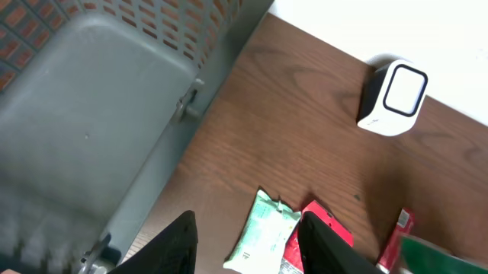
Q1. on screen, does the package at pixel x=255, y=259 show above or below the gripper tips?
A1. below

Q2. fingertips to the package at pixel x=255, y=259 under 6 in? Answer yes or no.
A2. no

